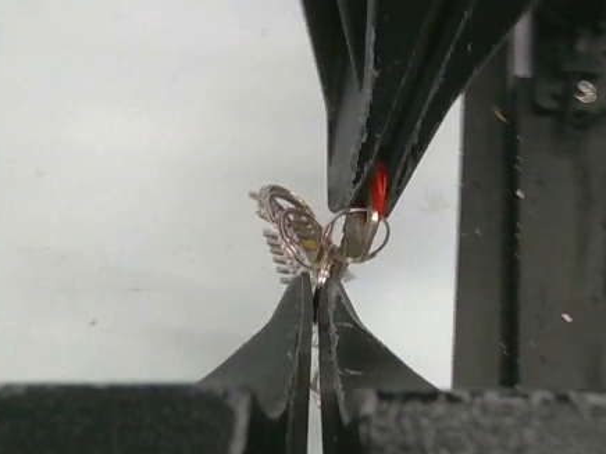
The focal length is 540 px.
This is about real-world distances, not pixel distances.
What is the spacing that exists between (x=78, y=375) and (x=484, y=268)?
287mm

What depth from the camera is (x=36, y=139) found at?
446mm

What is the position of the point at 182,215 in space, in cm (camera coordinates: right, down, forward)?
(-8.9, -0.8, 40.6)

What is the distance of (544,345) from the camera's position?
0.340 metres

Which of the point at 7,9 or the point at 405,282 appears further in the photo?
the point at 7,9

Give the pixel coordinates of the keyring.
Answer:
[316, 227]

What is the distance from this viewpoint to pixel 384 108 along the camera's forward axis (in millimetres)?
127

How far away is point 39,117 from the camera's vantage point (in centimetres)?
45.3

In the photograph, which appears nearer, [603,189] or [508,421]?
[508,421]

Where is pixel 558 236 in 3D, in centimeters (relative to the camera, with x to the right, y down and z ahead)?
(17.4, 0.7, 36.2)

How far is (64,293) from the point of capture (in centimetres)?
39.7

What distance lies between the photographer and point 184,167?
0.420 metres

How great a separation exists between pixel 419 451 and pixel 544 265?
1.181ft

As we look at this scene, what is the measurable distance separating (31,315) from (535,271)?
354 millimetres

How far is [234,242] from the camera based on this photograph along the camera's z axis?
1.293ft

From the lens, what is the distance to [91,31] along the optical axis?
47.8cm

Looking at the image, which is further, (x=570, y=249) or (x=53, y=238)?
(x=53, y=238)

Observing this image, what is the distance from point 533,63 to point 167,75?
292mm
